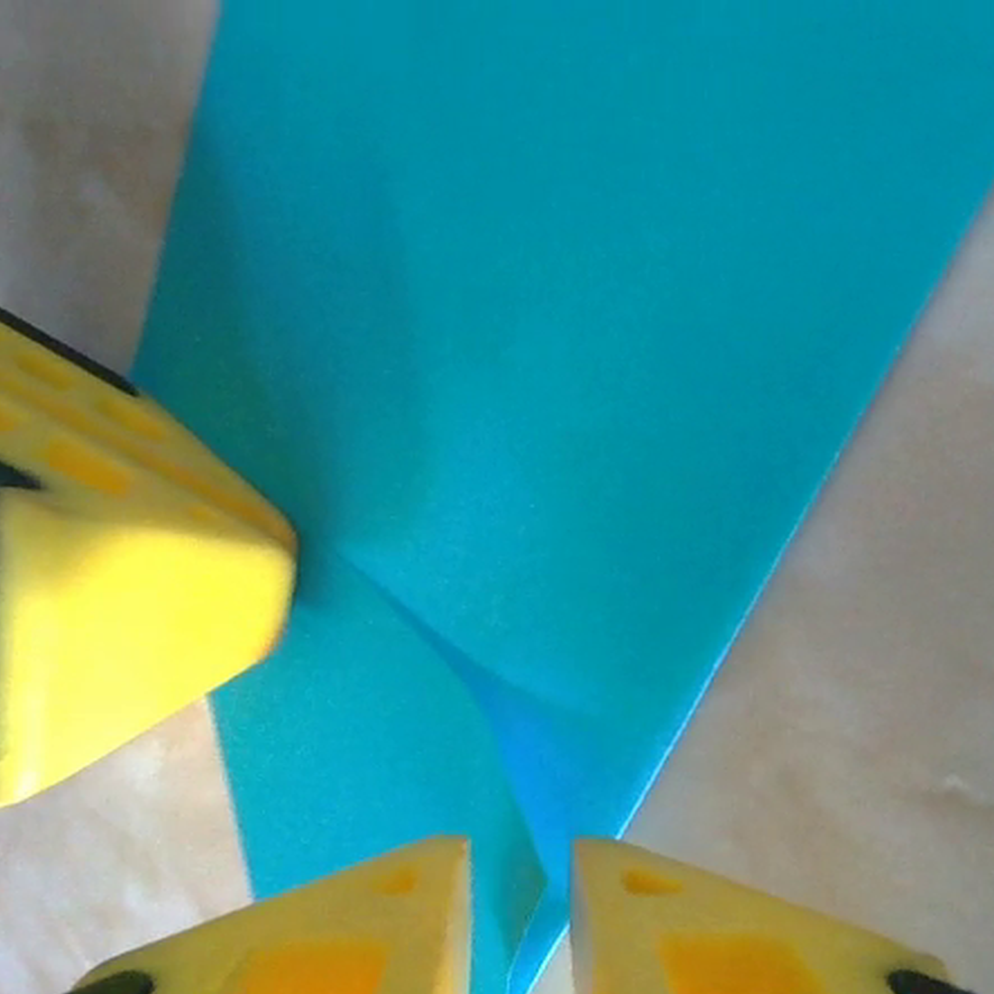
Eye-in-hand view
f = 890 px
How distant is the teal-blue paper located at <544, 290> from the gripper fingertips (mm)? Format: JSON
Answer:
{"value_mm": 65}
